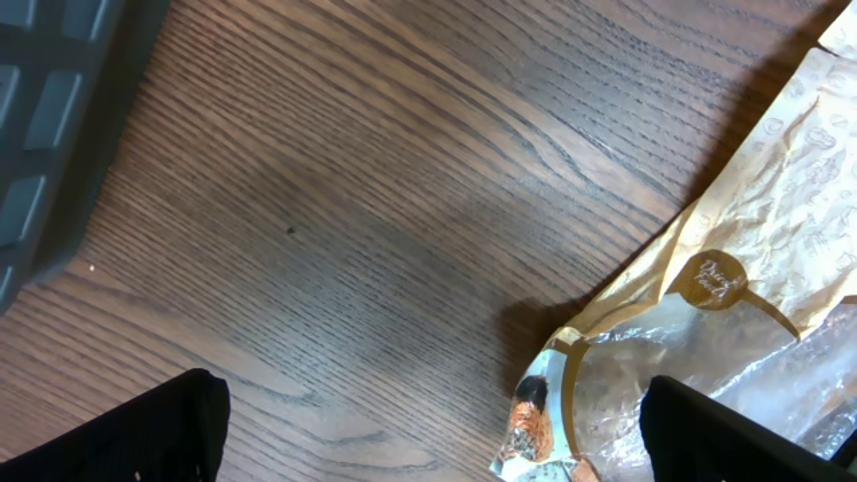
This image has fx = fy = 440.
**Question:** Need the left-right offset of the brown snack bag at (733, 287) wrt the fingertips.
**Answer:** Right by 11.2 cm.

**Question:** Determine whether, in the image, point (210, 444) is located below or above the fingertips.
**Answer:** Below.

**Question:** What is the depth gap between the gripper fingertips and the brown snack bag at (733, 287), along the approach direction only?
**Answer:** ~6.5 cm.

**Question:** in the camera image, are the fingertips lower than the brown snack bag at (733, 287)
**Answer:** Yes.

